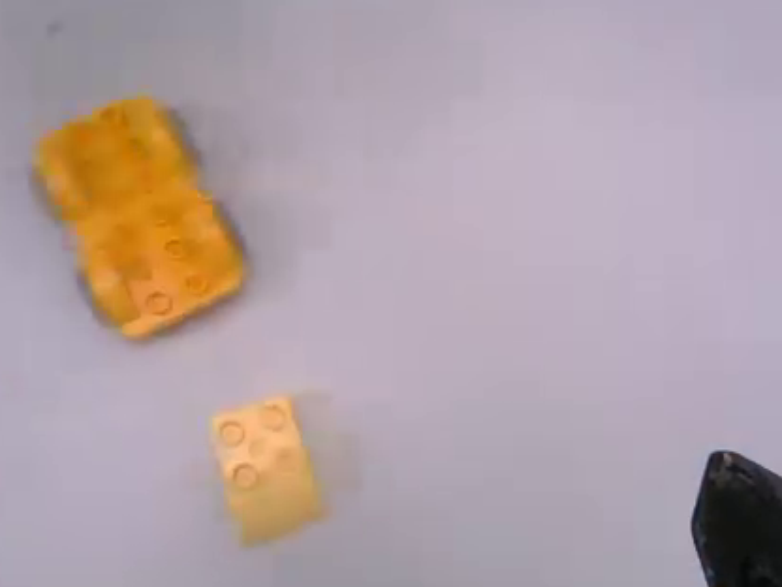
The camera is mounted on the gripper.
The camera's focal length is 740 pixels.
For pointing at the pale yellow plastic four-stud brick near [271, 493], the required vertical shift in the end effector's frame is down.
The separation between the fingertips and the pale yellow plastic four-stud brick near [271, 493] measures 7.5 in.
